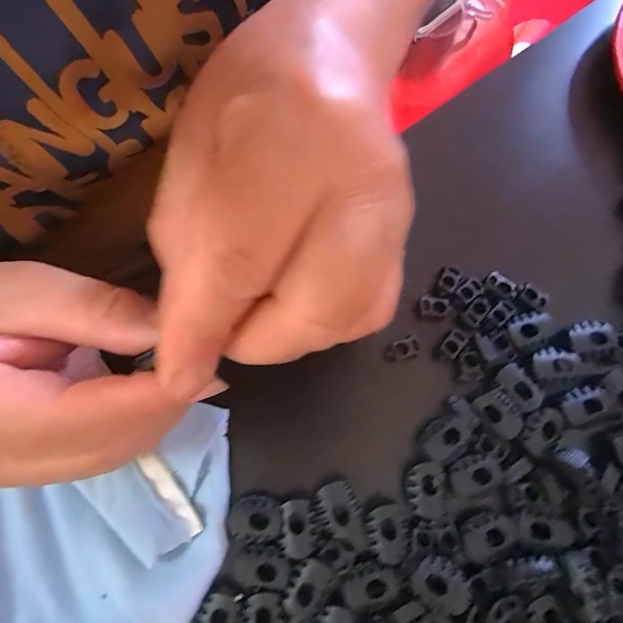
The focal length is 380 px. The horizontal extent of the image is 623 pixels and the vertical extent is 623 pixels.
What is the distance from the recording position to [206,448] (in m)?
0.165

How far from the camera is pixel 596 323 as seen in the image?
171mm

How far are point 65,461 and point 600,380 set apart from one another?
0.681ft

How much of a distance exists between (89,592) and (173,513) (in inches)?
1.83

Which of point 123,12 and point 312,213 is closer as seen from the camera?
point 312,213

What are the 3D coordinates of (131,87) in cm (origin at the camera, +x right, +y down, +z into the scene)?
(-7.7, -9.6, 16.5)

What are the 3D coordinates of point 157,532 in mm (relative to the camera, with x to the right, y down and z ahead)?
(-61, 88, 151)

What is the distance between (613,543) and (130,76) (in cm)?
27.6

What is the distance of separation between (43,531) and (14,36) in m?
0.194

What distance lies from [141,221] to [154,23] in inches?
3.41

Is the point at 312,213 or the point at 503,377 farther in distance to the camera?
the point at 503,377

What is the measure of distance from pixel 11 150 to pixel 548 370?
0.774ft

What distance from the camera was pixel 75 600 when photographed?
153mm

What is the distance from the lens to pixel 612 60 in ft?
0.684

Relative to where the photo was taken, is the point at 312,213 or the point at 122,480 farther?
the point at 122,480

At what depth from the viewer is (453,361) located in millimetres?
172

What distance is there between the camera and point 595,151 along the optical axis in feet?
0.708

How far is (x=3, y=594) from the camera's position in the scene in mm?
154

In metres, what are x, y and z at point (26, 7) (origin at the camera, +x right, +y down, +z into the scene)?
(-0.101, -0.108, 0.137)

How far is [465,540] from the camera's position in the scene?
6.01 inches

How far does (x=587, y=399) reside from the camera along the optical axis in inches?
6.44
